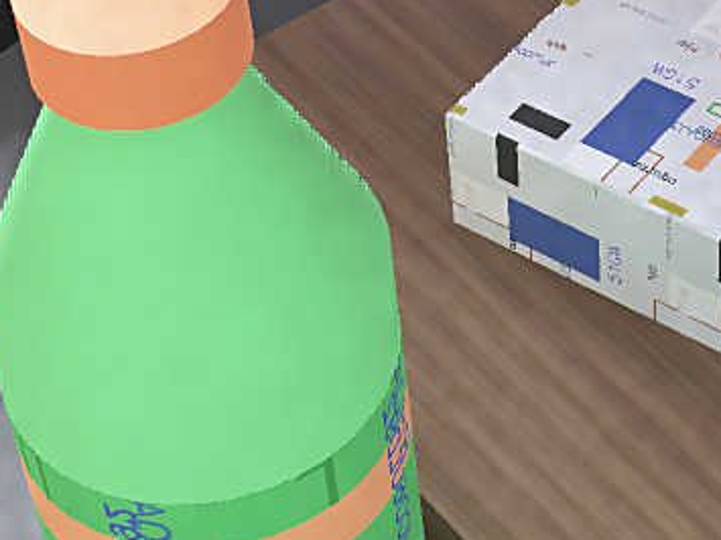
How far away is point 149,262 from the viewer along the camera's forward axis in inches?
12.90

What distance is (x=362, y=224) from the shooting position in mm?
349

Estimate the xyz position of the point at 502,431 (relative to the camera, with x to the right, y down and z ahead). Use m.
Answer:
(0.027, 0.031, 0.471)

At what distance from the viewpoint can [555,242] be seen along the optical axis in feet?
1.608

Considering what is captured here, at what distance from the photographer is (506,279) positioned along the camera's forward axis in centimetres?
49.7

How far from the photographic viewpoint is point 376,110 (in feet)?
1.753

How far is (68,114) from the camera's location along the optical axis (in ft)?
1.044

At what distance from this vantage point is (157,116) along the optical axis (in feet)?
1.035

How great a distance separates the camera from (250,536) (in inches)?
14.00

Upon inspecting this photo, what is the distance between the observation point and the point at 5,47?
580 mm
